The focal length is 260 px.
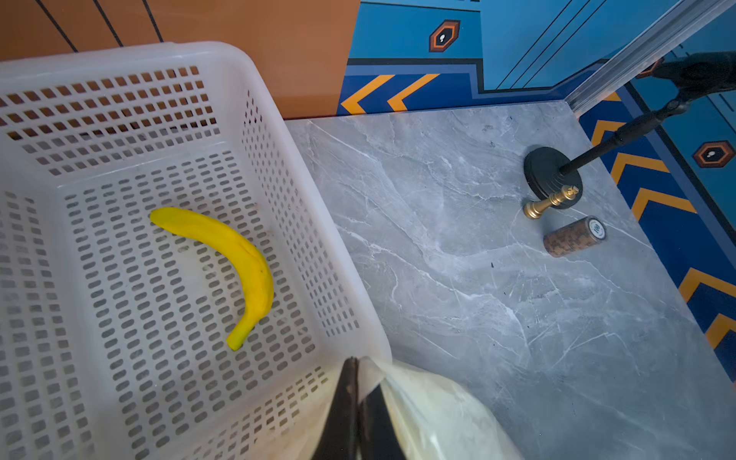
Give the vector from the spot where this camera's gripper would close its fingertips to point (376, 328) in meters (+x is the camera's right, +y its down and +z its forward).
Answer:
(0.013, 0.028, 0.115)

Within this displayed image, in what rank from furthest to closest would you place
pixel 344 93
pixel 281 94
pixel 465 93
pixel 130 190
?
pixel 465 93 → pixel 344 93 → pixel 281 94 → pixel 130 190

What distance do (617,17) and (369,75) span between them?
43.6cm

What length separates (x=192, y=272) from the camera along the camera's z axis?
279mm

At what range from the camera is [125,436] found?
225mm

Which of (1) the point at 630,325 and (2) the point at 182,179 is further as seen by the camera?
(1) the point at 630,325

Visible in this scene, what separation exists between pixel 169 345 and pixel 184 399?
5.0 centimetres

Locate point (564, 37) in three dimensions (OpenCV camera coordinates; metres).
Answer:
(0.348, -0.299, 0.437)

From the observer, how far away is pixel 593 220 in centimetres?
37.6

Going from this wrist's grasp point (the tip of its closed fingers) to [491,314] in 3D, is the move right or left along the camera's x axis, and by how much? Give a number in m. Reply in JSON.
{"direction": "right", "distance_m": 0.183}

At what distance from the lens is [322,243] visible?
0.226 metres

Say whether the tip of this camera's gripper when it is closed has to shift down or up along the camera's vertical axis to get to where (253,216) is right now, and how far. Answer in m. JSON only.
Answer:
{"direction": "up", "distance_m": 0.061}

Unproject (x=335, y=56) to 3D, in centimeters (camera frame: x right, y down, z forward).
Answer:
(-3.2, -20.5, 33.4)

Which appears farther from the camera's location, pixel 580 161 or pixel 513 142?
pixel 513 142

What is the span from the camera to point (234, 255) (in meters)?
0.265

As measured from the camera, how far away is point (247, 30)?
0.274m

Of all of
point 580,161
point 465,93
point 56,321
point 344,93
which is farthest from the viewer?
point 465,93

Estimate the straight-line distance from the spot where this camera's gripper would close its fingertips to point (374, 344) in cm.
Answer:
11.8

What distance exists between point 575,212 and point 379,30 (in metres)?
0.449

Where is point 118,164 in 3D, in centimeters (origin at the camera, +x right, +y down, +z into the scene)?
(-26.9, -6.4, 28.7)

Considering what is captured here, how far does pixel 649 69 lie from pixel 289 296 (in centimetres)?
78.0

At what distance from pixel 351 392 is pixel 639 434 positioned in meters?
0.532

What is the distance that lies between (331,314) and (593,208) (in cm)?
54.0

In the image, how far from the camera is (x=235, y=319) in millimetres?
274

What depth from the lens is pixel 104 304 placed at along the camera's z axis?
25.0 cm

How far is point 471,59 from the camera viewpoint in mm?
416
